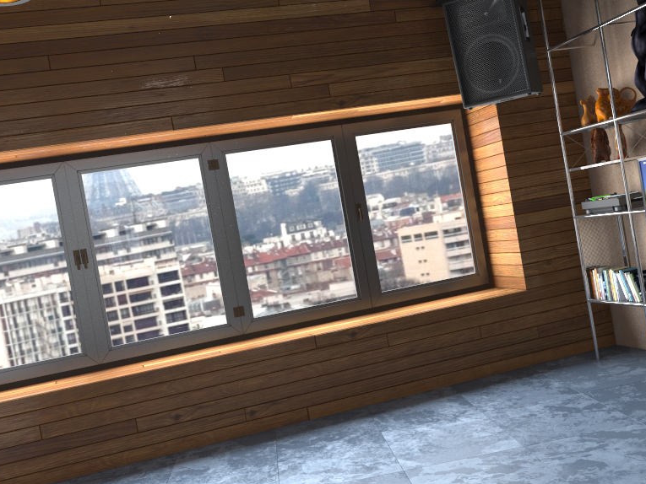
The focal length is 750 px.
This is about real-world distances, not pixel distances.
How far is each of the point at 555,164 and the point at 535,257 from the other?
2.27ft

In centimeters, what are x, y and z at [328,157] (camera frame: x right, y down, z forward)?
(4, -61, 539)

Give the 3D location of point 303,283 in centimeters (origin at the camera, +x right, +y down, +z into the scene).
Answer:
(-14, 30, 531)

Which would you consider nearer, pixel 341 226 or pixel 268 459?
pixel 268 459

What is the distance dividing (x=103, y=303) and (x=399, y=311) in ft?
6.61

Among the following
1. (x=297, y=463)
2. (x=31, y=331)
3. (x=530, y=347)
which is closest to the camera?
(x=297, y=463)

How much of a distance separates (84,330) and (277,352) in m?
1.27

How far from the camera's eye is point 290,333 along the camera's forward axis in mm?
5109

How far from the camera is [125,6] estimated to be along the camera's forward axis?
456 cm

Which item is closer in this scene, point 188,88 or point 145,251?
point 188,88

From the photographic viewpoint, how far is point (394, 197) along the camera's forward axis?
18.1 ft

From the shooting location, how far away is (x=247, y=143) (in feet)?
17.1

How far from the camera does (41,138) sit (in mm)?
4415

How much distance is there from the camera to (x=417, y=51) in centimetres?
508

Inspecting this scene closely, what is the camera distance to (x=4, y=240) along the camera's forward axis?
478 centimetres

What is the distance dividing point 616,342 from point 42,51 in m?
4.35

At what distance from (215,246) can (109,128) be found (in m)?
1.10

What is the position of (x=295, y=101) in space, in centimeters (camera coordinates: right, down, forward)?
(-18, -91, 485)

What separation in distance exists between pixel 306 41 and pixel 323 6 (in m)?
0.27

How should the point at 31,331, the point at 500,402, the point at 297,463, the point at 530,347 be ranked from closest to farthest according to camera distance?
the point at 297,463, the point at 500,402, the point at 31,331, the point at 530,347

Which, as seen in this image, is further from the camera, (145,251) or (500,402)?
(145,251)

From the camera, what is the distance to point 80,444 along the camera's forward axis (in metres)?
4.43

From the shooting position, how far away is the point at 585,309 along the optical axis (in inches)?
212
